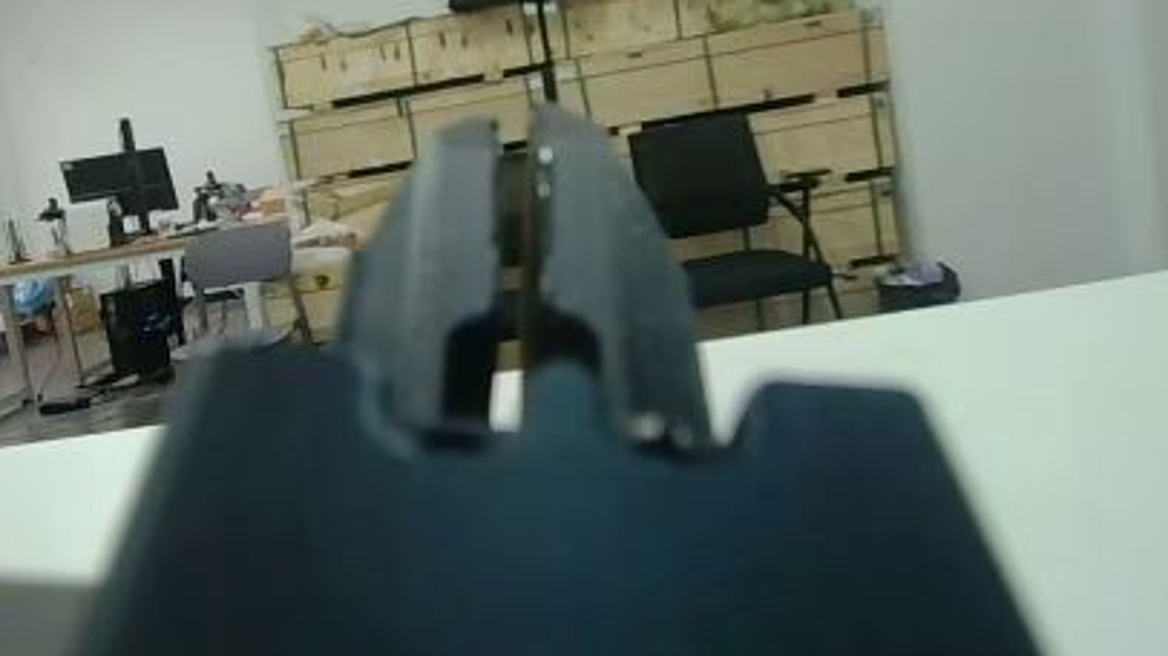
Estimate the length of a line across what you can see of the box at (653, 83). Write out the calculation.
Real size ≈ 51.4 cm
Opposite edges: (584, 94), (710, 75)
Size in pixels = sqrt((710 - 584)^2 + (94 - 75)^2) = 127 px
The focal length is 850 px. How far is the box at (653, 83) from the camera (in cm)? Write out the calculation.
Depth = focal length * real size / size in pixels = 850 * 51.4 / 127 = 344.0 cm
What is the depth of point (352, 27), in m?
3.655
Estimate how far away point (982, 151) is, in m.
2.932
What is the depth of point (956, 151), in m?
2.944
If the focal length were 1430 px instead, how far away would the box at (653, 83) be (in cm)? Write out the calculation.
Depth = focal length * real size / size in pixels = 1430 * 51.4 / 127 = 578.8 cm
